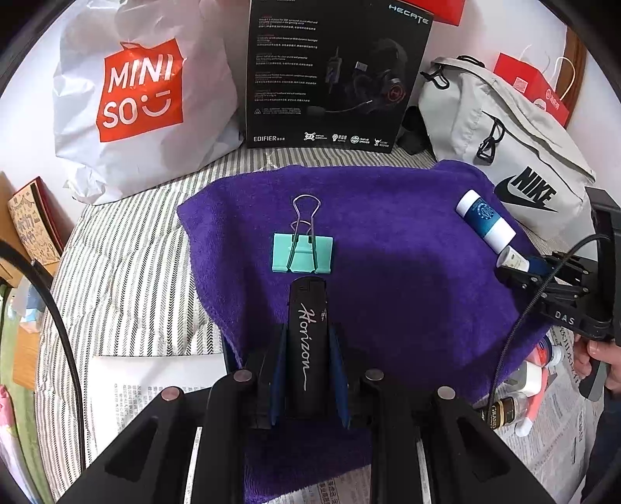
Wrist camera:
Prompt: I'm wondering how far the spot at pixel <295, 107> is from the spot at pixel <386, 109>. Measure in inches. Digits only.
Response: 4.7

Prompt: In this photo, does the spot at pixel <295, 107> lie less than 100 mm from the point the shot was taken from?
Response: no

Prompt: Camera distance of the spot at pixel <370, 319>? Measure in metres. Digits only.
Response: 0.156

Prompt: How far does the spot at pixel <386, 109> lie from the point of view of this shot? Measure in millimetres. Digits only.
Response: 249

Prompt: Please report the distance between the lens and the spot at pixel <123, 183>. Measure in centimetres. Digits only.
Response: 18.7

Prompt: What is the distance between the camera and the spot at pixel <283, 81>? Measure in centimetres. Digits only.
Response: 20.4

